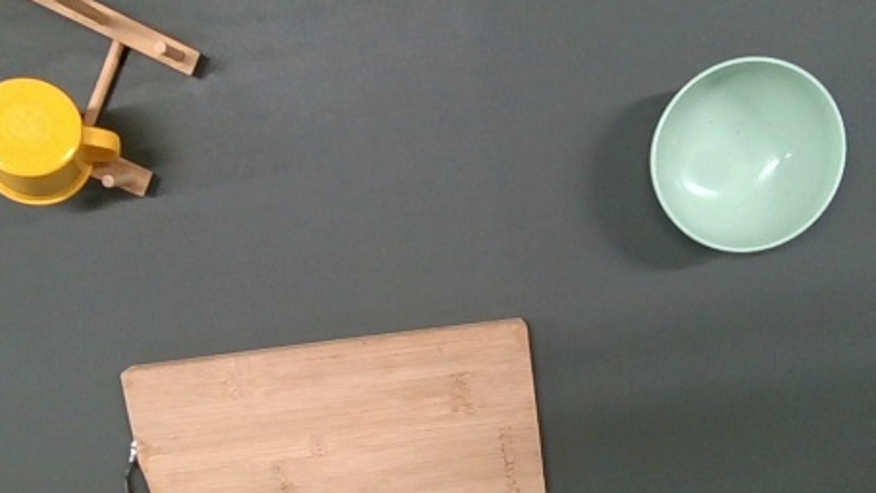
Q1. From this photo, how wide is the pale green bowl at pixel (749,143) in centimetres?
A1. 13.0 centimeters

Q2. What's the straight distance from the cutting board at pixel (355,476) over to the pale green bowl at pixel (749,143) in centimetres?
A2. 40.4 centimeters

